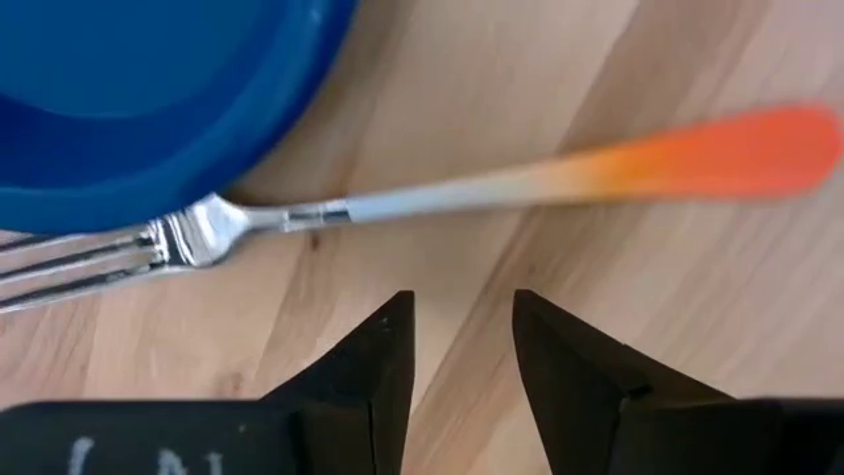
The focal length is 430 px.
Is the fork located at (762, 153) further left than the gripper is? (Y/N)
N.
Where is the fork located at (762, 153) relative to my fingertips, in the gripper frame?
Right by 2.8 inches, up by 1.6 inches and forward by 0.2 inches.
